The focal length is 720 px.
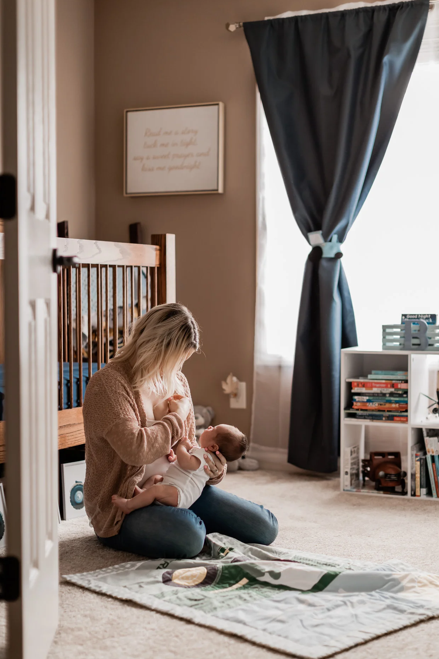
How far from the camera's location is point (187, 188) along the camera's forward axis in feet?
11.8

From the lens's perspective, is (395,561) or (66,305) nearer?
(395,561)

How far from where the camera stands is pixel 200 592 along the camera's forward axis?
1.76 meters

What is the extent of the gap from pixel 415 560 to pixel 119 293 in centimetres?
188

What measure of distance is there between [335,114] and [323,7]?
51 centimetres

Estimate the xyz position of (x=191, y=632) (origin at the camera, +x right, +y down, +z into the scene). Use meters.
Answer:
(-0.06, 0.66, 1.56)

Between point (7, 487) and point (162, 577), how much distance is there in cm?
75

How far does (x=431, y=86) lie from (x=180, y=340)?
1.84m

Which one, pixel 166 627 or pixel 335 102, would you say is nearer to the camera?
pixel 166 627

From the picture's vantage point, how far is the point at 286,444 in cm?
343

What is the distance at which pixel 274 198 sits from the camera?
11.3 feet

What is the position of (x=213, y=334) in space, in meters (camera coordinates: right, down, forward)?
(-0.03, 0.02, 3.60)

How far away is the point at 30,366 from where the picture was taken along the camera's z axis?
1294 millimetres

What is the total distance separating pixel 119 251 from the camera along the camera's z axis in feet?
8.64

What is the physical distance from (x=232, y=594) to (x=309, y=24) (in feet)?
8.33

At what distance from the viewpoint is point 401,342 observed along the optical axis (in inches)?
116

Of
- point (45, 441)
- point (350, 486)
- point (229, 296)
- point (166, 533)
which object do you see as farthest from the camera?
point (229, 296)

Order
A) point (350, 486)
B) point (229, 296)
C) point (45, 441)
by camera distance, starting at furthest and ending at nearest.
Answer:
point (229, 296), point (350, 486), point (45, 441)

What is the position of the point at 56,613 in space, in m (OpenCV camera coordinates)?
(-0.35, 0.62, 1.56)

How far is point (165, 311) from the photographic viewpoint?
2072 mm

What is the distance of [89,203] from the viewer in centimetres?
380

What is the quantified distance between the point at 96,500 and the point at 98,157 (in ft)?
7.45

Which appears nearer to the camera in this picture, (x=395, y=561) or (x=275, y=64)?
(x=395, y=561)
